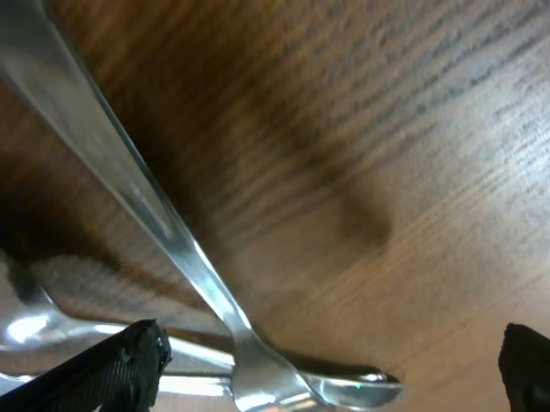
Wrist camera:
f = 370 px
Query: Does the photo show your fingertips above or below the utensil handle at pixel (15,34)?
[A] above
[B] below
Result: B
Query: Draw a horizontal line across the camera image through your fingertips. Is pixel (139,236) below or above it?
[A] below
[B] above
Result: B
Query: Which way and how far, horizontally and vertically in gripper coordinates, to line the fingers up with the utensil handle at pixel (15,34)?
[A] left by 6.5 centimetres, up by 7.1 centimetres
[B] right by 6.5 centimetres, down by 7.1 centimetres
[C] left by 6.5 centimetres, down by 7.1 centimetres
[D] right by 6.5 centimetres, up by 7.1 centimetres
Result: A
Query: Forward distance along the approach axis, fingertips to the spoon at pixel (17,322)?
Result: 1.6 centimetres
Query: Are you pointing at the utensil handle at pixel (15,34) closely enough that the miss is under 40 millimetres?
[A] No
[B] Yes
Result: A
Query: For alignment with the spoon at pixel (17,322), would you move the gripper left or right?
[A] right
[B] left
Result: B
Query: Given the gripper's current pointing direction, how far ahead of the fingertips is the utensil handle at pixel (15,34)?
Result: 1.2 centimetres
